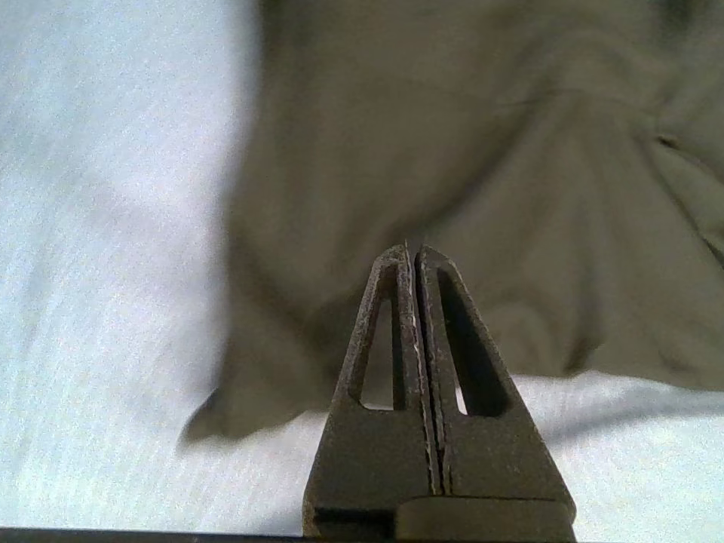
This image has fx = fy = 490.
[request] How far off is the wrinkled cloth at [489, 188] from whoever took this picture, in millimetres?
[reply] 207
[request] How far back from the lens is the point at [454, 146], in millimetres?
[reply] 209
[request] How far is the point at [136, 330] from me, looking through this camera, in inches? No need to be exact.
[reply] 8
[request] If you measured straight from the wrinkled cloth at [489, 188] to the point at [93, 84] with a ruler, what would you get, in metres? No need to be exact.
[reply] 0.16
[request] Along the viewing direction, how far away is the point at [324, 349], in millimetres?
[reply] 212
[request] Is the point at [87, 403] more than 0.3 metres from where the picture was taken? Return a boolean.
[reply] false
